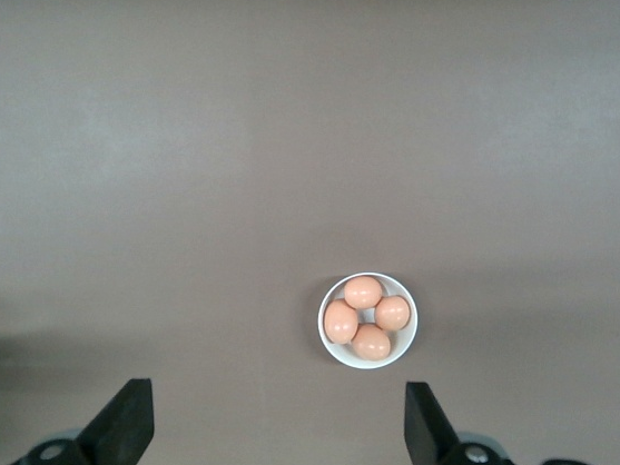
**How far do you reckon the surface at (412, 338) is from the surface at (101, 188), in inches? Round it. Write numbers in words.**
seventeen inches

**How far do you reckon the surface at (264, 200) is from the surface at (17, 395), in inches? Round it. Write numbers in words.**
seventeen inches

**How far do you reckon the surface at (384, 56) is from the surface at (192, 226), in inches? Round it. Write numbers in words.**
thirteen inches

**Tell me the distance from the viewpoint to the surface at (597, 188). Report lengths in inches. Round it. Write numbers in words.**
twenty-one inches

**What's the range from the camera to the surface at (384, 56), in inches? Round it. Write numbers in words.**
twenty-one inches

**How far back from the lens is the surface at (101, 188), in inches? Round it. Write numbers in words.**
twenty-one inches

